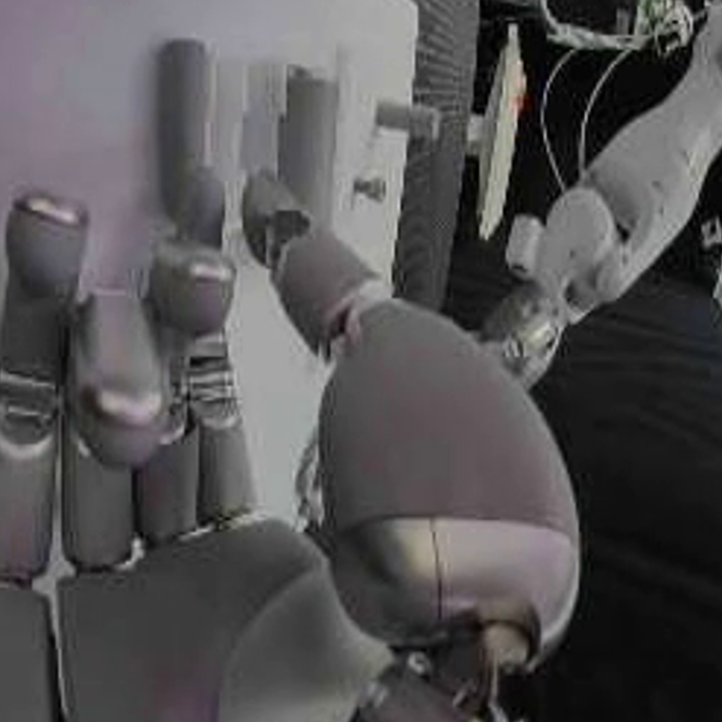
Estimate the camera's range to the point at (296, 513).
33.6 cm
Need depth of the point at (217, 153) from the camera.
13.2 cm
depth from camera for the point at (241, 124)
14.1 cm
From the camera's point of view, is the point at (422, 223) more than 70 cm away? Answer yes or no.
No
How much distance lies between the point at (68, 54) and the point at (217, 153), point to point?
6.5 cm
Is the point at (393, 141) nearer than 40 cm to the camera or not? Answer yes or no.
Yes
